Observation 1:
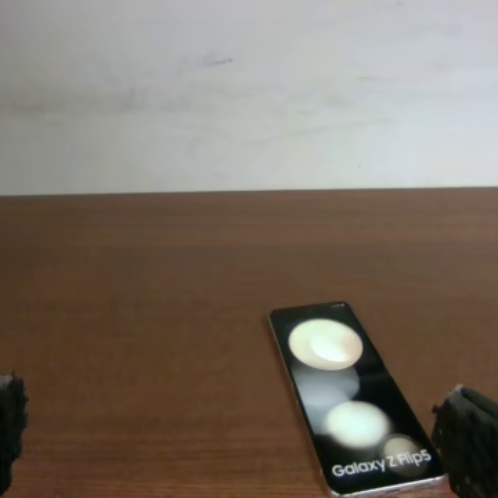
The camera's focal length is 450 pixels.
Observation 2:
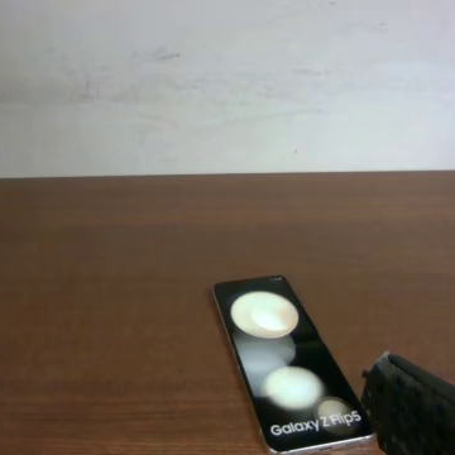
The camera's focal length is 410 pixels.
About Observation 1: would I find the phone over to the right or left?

right

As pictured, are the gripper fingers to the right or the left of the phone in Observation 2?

left

